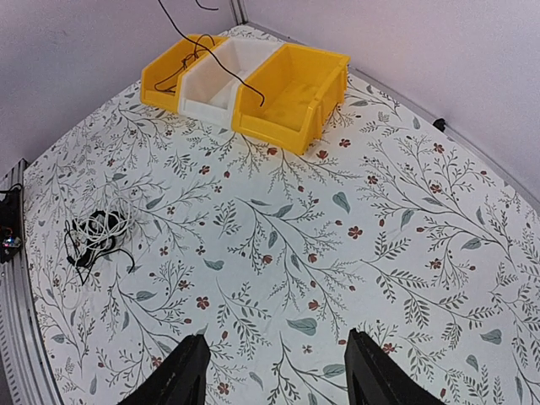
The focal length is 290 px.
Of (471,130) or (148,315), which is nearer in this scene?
(148,315)

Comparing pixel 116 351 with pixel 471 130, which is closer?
pixel 116 351

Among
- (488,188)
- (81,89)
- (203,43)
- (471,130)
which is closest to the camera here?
(488,188)

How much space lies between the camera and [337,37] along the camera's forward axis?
0.502 m

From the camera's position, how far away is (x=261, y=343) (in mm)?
287

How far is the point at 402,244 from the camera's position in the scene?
317 millimetres

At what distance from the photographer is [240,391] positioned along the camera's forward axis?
0.856ft

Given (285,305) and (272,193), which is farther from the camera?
(272,193)

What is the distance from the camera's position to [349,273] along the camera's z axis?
0.311m

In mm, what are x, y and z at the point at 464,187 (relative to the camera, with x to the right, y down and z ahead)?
(268, -18, 337)

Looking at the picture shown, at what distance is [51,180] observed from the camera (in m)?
0.495

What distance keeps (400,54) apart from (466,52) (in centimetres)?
12.6

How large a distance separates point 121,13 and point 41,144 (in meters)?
0.403

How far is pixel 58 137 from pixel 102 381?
64.3 cm

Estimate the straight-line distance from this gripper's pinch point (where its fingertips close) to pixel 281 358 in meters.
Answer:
0.215

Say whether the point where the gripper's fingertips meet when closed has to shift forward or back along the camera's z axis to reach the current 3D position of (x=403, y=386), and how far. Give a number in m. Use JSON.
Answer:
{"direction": "back", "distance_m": 0.037}

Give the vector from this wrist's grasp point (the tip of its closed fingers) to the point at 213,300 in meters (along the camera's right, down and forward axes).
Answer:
(-0.069, 0.065, 0.227)

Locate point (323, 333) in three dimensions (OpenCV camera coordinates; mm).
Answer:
(56, 142, 282)

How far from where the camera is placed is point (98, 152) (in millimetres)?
503

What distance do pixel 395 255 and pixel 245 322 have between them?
189 millimetres

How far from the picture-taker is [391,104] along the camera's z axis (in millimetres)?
436

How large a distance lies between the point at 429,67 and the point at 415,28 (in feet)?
0.217

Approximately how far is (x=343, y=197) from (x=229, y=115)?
20.5 cm

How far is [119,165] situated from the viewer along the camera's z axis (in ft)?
1.536

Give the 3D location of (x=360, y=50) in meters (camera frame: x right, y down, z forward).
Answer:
(0.170, -0.285, 0.478)

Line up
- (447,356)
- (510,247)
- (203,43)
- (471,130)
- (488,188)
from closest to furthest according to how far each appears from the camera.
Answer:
(447,356) → (510,247) → (488,188) → (471,130) → (203,43)

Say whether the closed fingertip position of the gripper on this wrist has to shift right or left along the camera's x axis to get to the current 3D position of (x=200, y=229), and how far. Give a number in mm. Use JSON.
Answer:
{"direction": "left", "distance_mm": 95}
